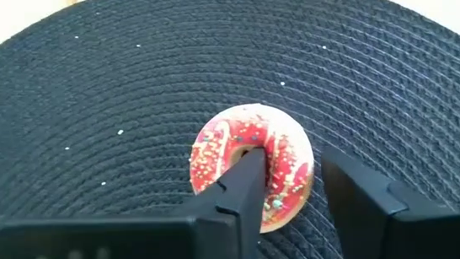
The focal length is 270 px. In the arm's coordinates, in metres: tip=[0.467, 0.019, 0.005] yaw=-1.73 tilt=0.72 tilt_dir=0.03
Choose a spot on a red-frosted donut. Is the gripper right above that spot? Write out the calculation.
Red-frosted donut: at (284, 159)
Where the gripper would land: (297, 157)
Offset right in the picture: about -0.005 m
Offset up in the picture: about -0.002 m
Picture right, in the arm's axes = (cos(yaw), sin(yaw)) = (cos(-1.73), sin(-1.73)) = (-0.159, -0.987)
Picture up, in the arm's axes = (-sin(yaw), cos(yaw)) = (0.987, -0.159)
Move = offset right * picture right + offset up * picture up = -0.005 * (-0.159, -0.987) + (-0.002) * (0.987, -0.159) = (-0.001, 0.005) m
New position = tip + move = (0.467, 0.019) + (-0.001, 0.005) = (0.466, 0.024) m
Length of the move = sqrt((-0.001)^2 + 0.005^2) = 0.005 m
Lined up (within 0.02 m)? 0.005 < 0.02, so yes
